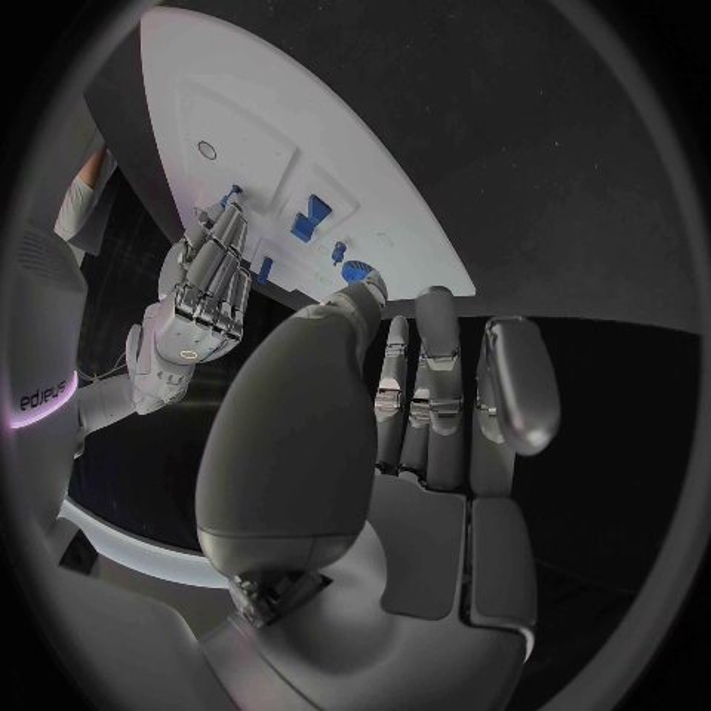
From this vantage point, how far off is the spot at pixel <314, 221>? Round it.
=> About 17 cm
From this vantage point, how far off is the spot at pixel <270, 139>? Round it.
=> About 11 cm
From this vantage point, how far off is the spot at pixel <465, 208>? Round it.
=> About 14 cm
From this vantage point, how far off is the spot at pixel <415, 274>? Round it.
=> About 25 cm
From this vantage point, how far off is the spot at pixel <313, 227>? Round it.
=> About 20 cm
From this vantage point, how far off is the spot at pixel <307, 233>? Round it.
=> About 20 cm
